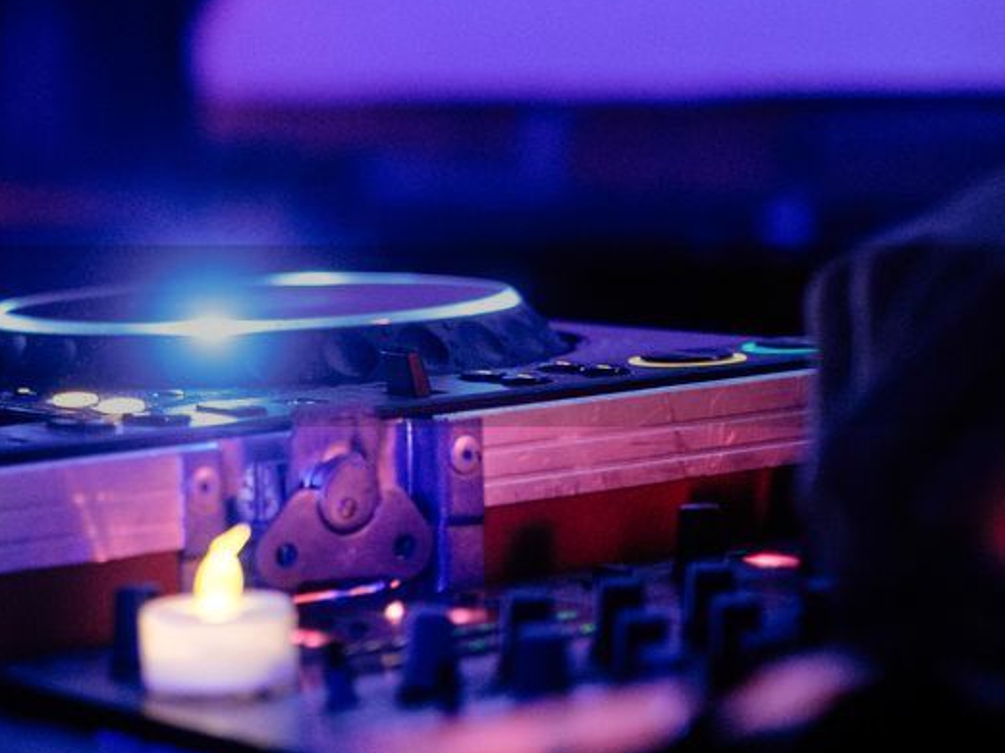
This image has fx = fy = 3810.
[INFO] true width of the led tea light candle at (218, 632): 1.4 inches
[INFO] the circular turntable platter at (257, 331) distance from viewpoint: 45.8 inches
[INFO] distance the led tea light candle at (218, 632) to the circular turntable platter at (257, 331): 8.2 inches
